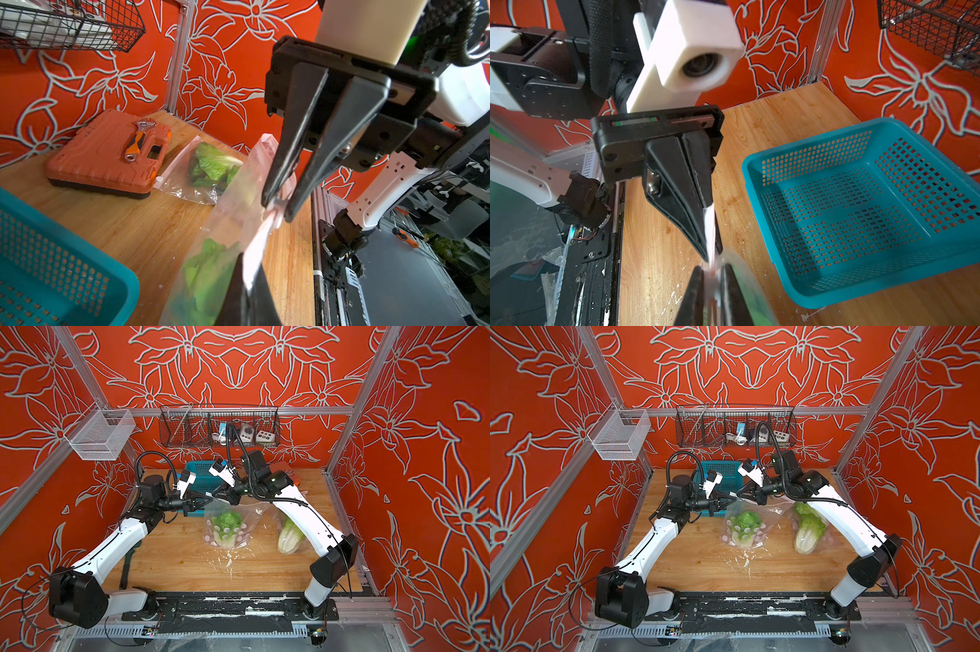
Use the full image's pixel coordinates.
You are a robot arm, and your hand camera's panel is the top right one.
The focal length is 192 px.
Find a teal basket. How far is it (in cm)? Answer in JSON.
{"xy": [859, 206], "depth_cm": 42.3}
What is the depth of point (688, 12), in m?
0.07
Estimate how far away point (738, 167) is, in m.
0.53
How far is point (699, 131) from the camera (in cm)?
13.8
